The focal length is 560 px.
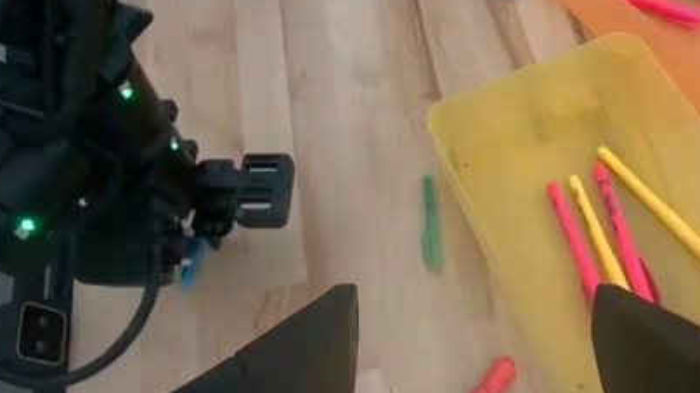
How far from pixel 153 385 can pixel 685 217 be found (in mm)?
438

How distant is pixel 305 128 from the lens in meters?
0.52

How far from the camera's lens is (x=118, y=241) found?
35.9cm

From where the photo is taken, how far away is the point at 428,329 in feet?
1.39

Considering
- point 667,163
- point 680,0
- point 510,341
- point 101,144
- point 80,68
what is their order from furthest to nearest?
1. point 680,0
2. point 667,163
3. point 510,341
4. point 101,144
5. point 80,68

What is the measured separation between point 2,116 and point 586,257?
1.228 feet

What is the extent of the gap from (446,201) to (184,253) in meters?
0.21

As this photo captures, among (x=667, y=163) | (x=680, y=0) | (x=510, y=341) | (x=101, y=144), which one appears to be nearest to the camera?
(x=101, y=144)

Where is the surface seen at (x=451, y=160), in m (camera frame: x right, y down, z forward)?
(0.089, -0.031, 0.482)

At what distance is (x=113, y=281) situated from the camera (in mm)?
359

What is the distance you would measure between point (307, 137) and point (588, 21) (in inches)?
11.34

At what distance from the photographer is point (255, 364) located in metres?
0.07

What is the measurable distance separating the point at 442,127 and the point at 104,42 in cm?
25.6

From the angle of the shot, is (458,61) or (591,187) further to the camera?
(458,61)

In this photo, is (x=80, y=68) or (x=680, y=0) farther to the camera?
(x=680, y=0)

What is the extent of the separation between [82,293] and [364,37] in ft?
1.11

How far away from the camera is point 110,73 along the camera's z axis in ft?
0.98

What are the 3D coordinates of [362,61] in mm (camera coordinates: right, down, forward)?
(15, -129, 545)

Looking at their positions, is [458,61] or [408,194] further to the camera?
[458,61]

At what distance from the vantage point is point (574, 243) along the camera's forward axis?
0.42 meters

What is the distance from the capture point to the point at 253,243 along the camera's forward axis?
1.586ft

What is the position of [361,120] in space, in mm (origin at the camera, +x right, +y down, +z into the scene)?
(12, -69, 517)

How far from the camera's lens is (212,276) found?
47.8 cm
